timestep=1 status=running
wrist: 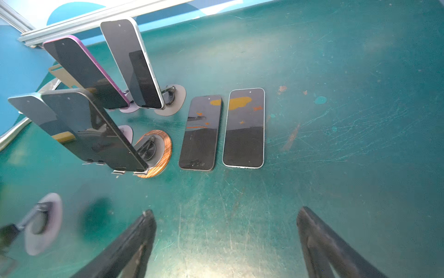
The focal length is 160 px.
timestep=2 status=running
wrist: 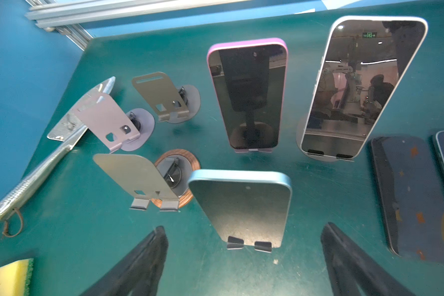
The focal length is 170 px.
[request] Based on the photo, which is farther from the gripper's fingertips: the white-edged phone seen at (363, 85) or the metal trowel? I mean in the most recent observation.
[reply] metal trowel
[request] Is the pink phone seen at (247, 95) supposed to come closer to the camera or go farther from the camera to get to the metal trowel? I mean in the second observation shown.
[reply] farther
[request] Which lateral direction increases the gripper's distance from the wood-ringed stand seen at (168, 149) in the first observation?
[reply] right
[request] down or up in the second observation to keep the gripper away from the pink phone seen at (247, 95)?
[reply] down
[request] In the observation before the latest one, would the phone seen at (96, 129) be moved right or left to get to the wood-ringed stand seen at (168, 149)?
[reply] right
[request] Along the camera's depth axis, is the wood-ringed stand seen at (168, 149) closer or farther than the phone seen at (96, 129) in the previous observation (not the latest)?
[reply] farther
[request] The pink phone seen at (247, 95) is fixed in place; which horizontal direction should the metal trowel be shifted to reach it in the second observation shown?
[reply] right
